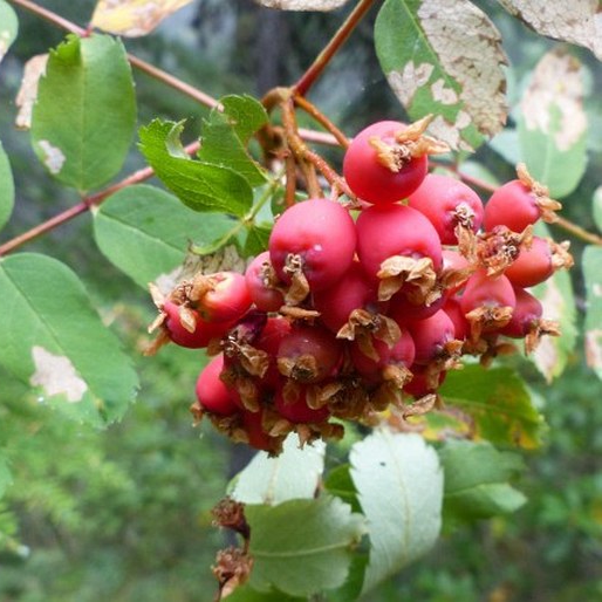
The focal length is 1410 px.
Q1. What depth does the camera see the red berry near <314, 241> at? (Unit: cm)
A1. 16.2

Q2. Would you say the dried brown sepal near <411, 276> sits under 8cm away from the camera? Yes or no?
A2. No.

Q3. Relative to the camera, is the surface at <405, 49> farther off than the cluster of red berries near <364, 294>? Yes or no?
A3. Yes.

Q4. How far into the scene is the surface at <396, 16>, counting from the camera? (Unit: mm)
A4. 206

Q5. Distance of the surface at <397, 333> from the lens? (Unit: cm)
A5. 16.5

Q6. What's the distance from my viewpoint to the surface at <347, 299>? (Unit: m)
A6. 0.165

